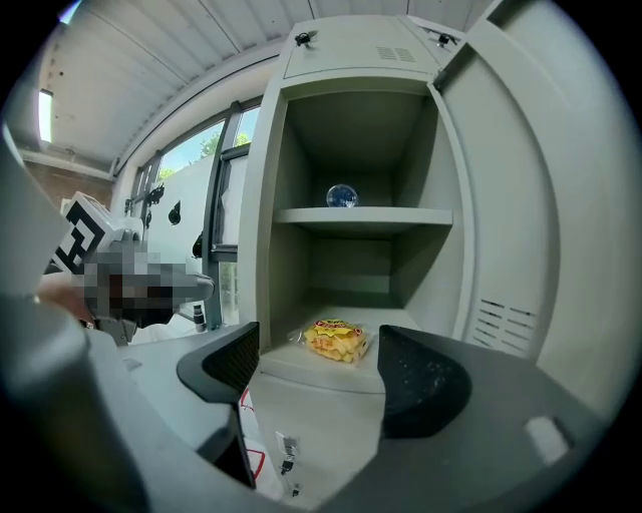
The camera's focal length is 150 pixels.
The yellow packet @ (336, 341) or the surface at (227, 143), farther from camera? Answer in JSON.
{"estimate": "surface at (227, 143)"}
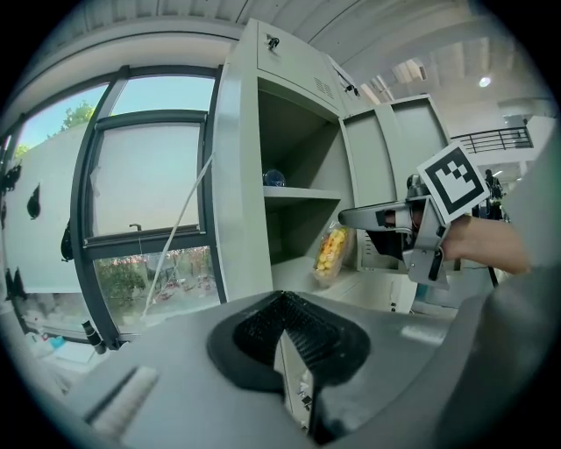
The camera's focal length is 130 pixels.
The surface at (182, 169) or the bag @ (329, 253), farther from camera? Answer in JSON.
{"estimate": "surface at (182, 169)"}
